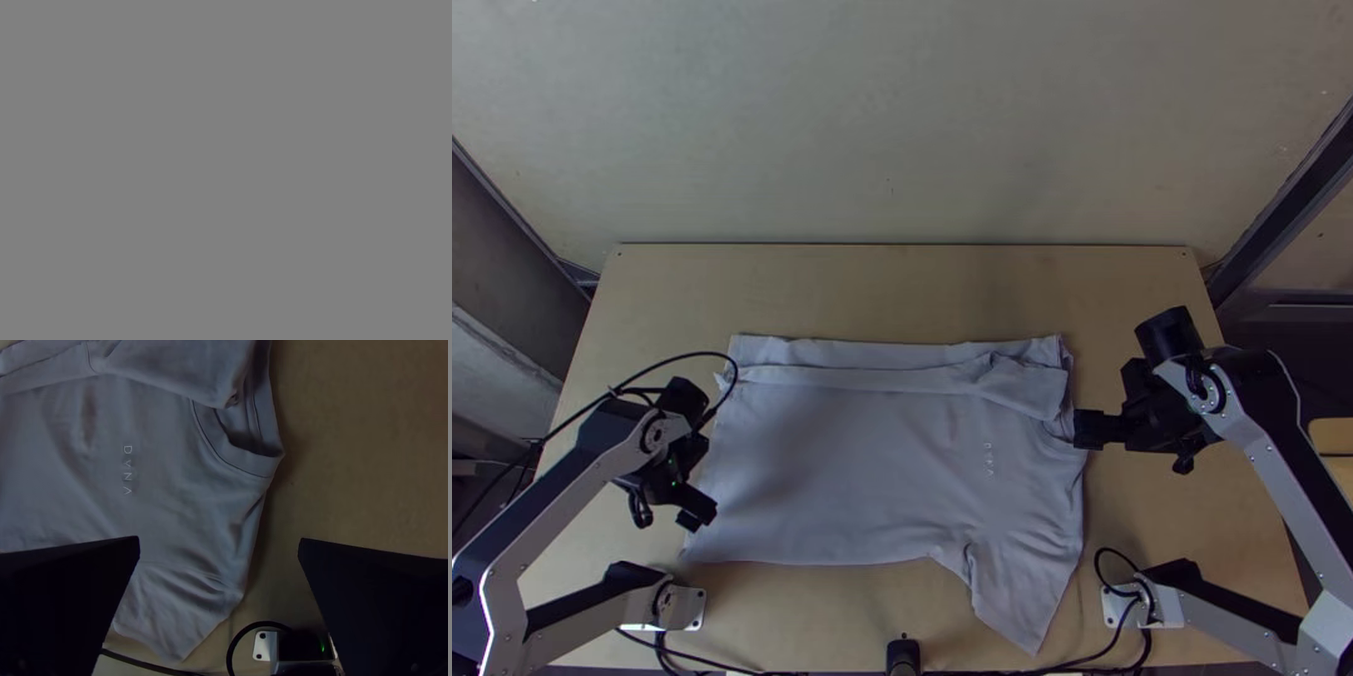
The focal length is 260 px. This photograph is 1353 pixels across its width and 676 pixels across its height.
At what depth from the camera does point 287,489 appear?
0.821 ft

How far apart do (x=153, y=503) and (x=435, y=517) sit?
0.333 metres

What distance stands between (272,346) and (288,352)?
1.8cm

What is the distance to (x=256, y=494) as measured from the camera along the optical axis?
236 millimetres

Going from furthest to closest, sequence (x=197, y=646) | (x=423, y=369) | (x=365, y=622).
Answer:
(x=197, y=646) → (x=423, y=369) → (x=365, y=622)

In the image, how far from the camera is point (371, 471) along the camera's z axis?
23.2cm

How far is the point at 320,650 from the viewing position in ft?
0.816

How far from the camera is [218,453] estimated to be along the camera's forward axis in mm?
244

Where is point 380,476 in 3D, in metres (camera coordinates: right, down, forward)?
(0.166, -0.029, 0.231)

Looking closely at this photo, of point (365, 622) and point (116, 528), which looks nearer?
point (365, 622)

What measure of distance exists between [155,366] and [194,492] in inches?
5.36

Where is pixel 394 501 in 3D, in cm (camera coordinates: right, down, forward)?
(18.6, -0.1, 23.4)

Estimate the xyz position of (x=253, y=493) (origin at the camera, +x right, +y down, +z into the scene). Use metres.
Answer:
(0.028, -0.013, 0.237)

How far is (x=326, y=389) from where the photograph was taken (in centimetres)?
22.1

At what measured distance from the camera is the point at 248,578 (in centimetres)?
27.8

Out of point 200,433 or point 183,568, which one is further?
point 183,568

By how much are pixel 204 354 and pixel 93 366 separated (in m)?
0.135

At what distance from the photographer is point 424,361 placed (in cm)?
18.9

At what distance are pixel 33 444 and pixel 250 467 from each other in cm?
31.1

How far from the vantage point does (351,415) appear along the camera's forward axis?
22.3 centimetres

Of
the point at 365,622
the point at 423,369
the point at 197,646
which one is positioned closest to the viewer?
the point at 365,622

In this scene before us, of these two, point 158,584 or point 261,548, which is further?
point 158,584

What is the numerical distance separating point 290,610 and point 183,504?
0.578 feet
